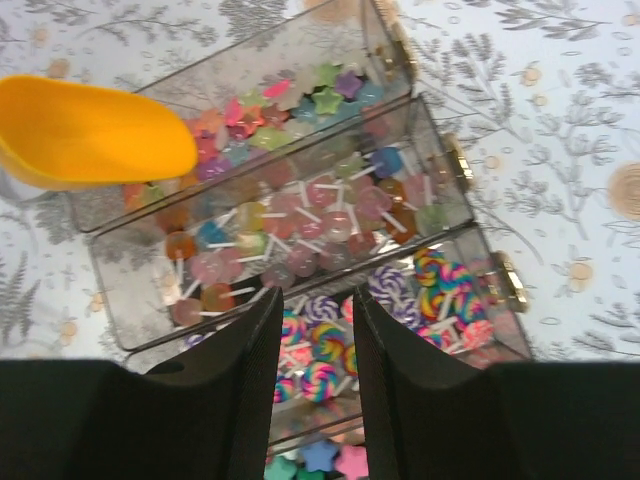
(1) Compute the depth of the point at (17, 118) in camera coordinates.
Solution: around 18.9 cm
(2) What's the distance to the point at (211, 62) from the camera position?
Solution: around 31.4 cm
(3) Give me the range from the camera to the point at (17, 250).
Solution: around 32.6 cm
(4) distance camera the point at (206, 267)
Solution: around 28.6 cm
(5) Can you tell how far the point at (256, 93) is from the camera?
Solution: around 30.4 cm
(6) Depth to the point at (249, 110), please.
Solution: around 30.0 cm
